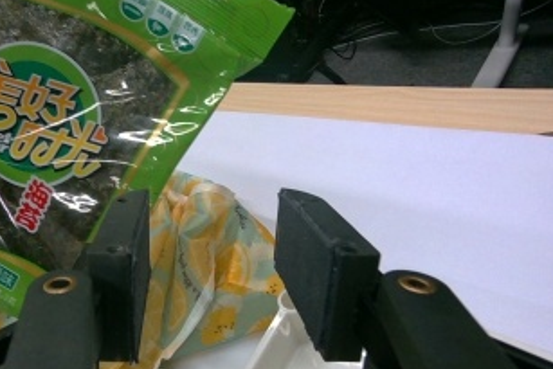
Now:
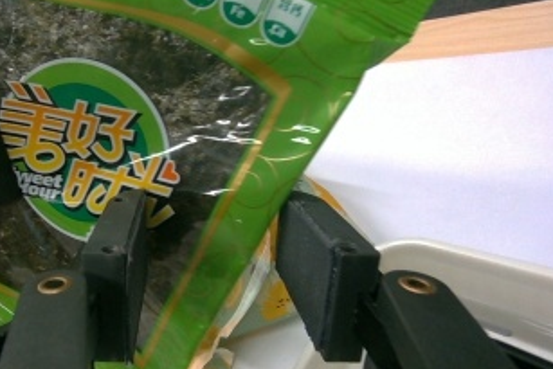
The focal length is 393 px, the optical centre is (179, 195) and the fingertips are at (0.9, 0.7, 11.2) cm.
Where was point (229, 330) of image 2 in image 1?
[172, 351]
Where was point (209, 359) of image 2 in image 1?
out of view
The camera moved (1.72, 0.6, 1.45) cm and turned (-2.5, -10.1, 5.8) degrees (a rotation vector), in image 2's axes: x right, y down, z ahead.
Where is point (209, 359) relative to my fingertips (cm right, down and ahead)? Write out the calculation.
Match in image 1: out of view, so can't triangulate
Estimated depth ~ 21.1 cm
Right of the camera = (x - centre x) * depth / focal length = (209 - 179) * 21.1 / 393 = 1.6 cm
Down from the camera = (y - centre y) * depth / focal length = (359 - 195) * 21.1 / 393 = 8.8 cm
Offset = (right, down, depth) - fingertips = (1.6, 8.8, 21.1) - (0.9, 0.7, 11.2) = (0.7, 8.1, 9.9) cm
Between the fingers? no
